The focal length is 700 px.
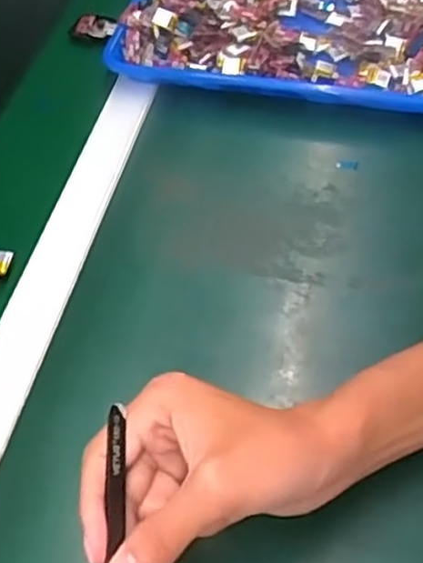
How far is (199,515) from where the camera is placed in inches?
12.61

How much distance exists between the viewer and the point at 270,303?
49.1cm

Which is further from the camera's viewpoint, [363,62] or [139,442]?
[363,62]

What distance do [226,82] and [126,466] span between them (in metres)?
0.373

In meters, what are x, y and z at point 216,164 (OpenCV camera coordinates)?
(0.005, -0.099, 0.586)

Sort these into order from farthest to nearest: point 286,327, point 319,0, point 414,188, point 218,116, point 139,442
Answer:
point 319,0
point 218,116
point 414,188
point 286,327
point 139,442

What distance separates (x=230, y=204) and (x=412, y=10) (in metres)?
0.281

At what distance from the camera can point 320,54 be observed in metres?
0.638

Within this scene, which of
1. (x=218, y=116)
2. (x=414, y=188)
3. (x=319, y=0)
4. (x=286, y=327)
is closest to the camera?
(x=286, y=327)

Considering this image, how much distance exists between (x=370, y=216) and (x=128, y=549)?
30.7 centimetres

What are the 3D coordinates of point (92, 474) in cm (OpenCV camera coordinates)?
(-5.6, 9.1, 33.9)

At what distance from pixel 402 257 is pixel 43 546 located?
11.98 inches

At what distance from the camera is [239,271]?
504 millimetres

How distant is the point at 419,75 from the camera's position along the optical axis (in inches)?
23.66

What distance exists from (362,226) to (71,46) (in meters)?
0.362

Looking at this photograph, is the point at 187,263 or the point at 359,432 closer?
the point at 359,432

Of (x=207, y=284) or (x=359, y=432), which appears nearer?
(x=359, y=432)

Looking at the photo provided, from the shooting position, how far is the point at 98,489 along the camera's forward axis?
0.333 metres

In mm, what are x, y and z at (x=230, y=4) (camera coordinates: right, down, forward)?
(19, -268, 660)

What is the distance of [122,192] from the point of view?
54.5 cm

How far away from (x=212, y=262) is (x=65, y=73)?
28.8cm

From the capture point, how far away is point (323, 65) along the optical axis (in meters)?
0.627

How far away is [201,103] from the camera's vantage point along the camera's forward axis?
638 mm
